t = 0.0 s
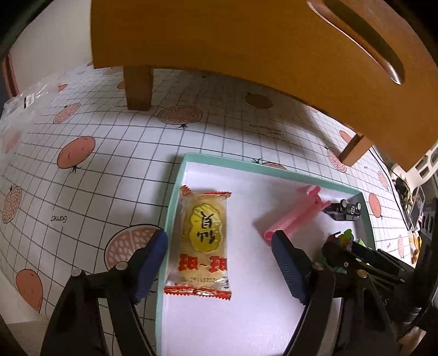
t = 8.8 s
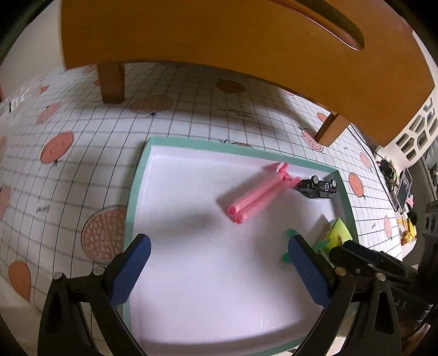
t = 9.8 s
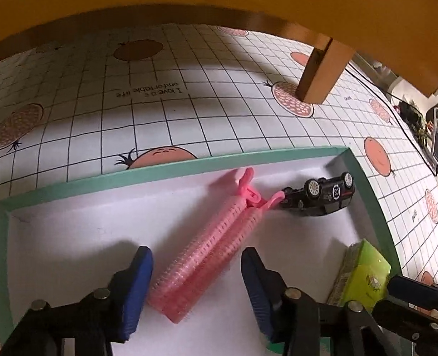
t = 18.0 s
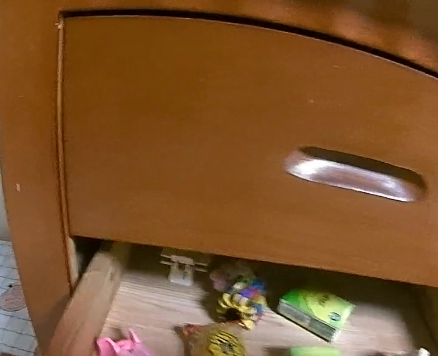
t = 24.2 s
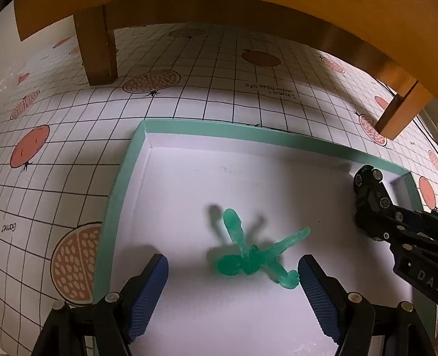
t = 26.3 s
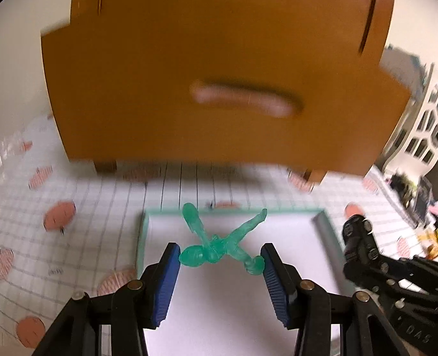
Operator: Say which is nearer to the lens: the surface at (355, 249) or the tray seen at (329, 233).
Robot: surface at (355, 249)
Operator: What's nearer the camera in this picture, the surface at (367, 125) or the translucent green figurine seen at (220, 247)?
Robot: translucent green figurine seen at (220, 247)
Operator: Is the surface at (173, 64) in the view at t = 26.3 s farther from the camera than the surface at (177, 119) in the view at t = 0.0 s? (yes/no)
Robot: no
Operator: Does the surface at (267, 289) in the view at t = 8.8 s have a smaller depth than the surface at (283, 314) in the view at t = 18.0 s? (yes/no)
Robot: yes
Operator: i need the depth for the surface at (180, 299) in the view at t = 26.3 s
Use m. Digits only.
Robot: 0.201
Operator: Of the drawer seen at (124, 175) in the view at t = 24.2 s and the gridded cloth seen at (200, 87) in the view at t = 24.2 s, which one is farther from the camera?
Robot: gridded cloth
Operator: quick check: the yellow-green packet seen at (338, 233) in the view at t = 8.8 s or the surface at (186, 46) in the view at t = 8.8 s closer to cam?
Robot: surface at (186, 46) in the view at t = 8.8 s
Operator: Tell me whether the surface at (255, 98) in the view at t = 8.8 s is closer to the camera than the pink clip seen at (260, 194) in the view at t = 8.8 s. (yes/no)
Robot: no
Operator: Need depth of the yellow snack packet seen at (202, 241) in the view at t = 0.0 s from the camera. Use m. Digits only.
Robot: 0.133
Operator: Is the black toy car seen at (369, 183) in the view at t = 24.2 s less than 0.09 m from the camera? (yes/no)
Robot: no
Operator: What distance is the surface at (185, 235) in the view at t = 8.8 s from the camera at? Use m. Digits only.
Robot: 0.162
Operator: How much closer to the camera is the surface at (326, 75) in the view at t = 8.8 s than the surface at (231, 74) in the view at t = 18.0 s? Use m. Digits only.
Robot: 0.103
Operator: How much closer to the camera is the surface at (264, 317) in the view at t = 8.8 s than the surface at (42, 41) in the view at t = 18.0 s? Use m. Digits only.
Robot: 0.046
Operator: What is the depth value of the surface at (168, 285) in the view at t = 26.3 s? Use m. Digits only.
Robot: 0.086
